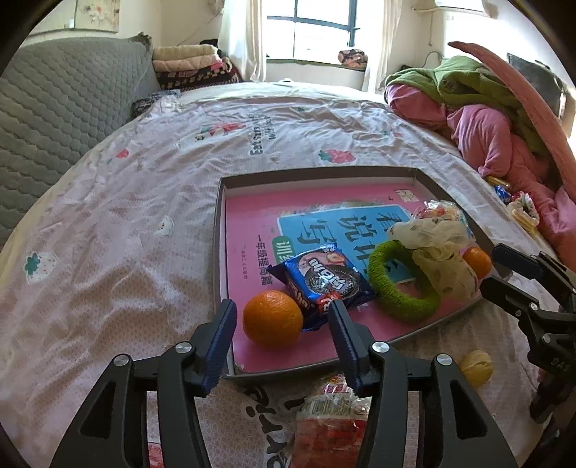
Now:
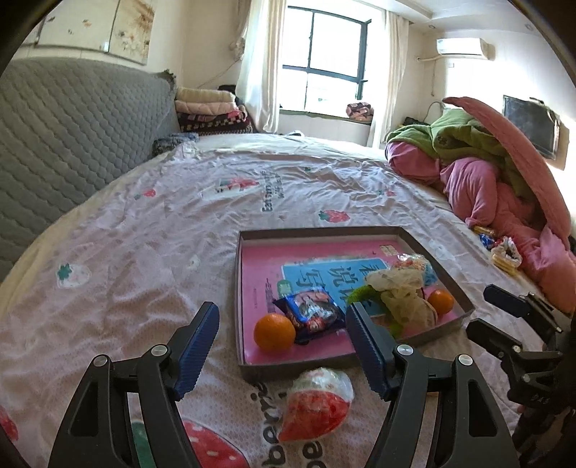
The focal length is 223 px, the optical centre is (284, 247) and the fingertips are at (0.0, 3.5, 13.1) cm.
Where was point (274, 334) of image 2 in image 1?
[272, 326]
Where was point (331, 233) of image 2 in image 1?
[336, 175]
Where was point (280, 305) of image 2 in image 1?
[279, 273]
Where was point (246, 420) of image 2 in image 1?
[243, 445]
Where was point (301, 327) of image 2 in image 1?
[311, 309]
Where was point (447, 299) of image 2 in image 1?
[485, 260]
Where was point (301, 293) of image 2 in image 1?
[306, 255]
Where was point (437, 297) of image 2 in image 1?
[474, 257]
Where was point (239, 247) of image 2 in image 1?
[222, 197]
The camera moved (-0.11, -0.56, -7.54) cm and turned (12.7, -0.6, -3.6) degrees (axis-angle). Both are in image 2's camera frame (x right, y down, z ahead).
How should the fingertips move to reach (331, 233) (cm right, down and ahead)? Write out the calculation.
Same point in image 1: (336, 175)
Lens distortion: small
Corrected for the turn = (336, 175) rotated by (-12.7, 0.6, 3.6) degrees = (339, 230)
Shift in x = 339 - 331 = 8 px, too small to triangulate
Estimated depth: about 37.5 cm
Right of the camera: about 8.1 cm
Down from the camera: about -2.3 cm
Offset = (right, down, depth) - fingertips = (8.1, -2.3, 37.5) - (0.0, 3.5, 13.1) = (8.1, -5.8, 24.4) cm
Would the fingertips close on that exact spot? no
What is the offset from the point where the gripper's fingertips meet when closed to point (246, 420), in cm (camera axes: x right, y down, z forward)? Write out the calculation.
Same point in image 1: (243, 445)
Lens distortion: too large to triangulate
Estimated depth: about 14.2 cm
Right of the camera: about -3.2 cm
Down from the camera: about 14.5 cm
Offset = (right, down, depth) - fingertips = (-3.2, 14.5, 14.2) - (0.0, 3.5, 13.1) = (-3.2, 11.0, 1.1) cm
Would the fingertips close on that exact spot? no
